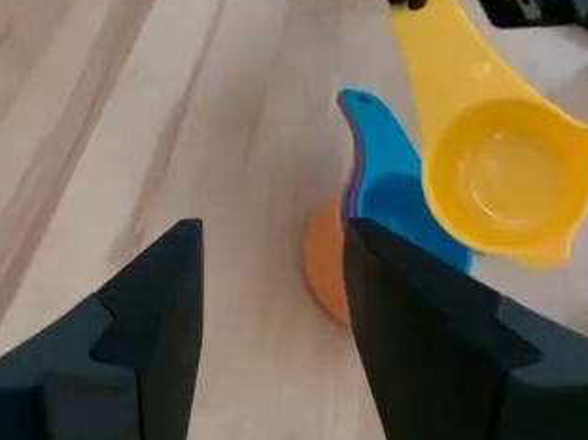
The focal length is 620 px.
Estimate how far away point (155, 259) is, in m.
0.086
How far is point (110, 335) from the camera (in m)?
0.064
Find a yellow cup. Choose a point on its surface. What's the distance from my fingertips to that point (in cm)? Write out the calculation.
Where the fingertips would meet: at (271, 241), depth ~ 10.9 cm
Yellow cup: at (509, 150), depth ~ 24.8 cm
Forward = object depth - fingertip depth = 24.8 - 10.9 = 13.9 cm
Right of the fingertips ~ 11.0 cm
Down from the fingertips ~ -1.3 cm
Total distance = sqrt(forward**2 + right**2 + down**2) = sqrt(13.9**2 + 11.0**2 + (-1.3)**2) = 17.8 cm
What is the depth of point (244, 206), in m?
0.356
